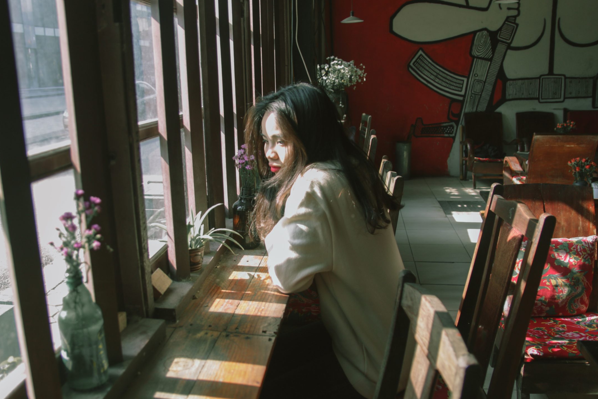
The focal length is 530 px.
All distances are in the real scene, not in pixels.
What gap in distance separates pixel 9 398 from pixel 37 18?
2.49 ft

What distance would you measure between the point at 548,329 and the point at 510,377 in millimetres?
811

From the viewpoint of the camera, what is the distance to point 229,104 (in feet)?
8.45

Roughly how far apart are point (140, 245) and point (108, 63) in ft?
1.61

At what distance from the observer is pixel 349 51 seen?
748cm

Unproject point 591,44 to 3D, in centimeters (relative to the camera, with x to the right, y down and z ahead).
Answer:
(390, -207, 725)

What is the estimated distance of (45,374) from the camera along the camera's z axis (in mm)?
999

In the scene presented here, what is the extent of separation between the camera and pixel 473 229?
5.22 meters

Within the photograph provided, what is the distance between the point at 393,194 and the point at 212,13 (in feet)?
3.47

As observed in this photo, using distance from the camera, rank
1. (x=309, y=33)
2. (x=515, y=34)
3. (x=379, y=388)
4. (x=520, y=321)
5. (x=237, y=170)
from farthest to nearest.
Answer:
(x=515, y=34) → (x=309, y=33) → (x=237, y=170) → (x=520, y=321) → (x=379, y=388)

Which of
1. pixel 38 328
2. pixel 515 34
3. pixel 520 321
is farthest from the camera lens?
pixel 515 34

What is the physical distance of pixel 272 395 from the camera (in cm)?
162

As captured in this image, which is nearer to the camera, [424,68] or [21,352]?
[21,352]

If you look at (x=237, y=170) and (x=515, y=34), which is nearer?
(x=237, y=170)

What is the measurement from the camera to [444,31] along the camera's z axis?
7.34 metres

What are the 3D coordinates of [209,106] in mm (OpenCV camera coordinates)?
(-376, -393, 2237)

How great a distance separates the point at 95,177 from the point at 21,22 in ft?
1.19

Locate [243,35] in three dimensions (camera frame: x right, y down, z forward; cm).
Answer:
(-30, -90, 293)

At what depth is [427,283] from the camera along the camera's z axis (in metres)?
3.83

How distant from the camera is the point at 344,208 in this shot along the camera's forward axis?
1600 millimetres

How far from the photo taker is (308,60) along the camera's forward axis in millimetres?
5721

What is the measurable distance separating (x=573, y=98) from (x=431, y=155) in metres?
2.03

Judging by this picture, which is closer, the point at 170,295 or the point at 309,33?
the point at 170,295
